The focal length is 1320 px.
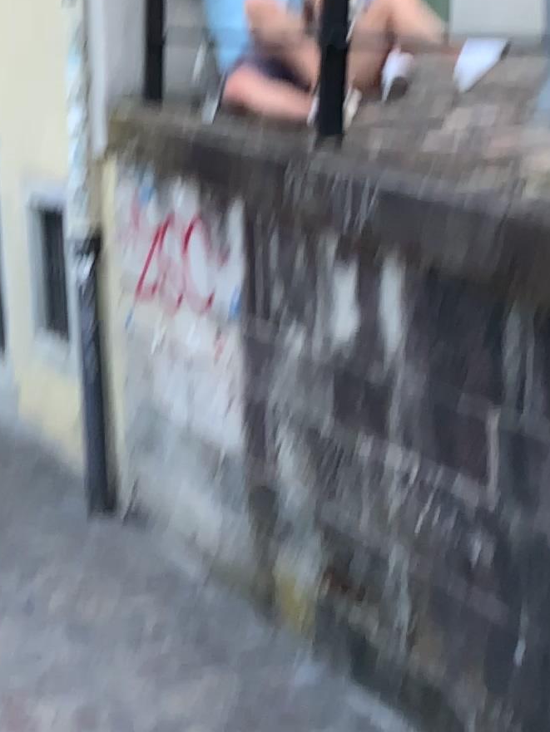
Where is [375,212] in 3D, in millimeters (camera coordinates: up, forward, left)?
(395, 3428, -257)

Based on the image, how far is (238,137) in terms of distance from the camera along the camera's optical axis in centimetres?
433

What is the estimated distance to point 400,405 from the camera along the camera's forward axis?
3.54 meters

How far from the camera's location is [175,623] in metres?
4.76

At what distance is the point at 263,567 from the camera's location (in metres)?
4.53

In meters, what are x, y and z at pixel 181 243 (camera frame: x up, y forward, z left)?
(0.46, 4.96, 0.35)

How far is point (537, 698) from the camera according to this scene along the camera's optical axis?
306 centimetres

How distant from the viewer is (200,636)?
4.62 m

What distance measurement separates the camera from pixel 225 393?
15.5 feet

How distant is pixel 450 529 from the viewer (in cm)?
337

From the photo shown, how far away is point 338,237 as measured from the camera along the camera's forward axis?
367 cm
